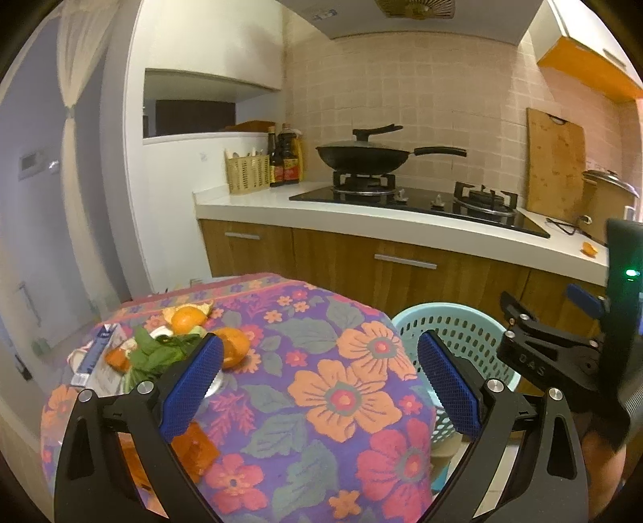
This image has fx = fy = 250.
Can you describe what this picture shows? A black gripper with blue pads reaches over a table with a colourful floral cloth and some food on it, in a kitchen with a gas hob, a lidded black pan and wooden cabinets.
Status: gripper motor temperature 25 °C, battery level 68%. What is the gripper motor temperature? The gripper motor temperature is 25 °C.
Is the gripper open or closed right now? It is open.
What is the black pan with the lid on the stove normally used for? Cooking food.
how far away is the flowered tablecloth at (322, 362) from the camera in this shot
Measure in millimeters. Measured from the camera, the flowered tablecloth at (322, 362) is 293 millimeters away.
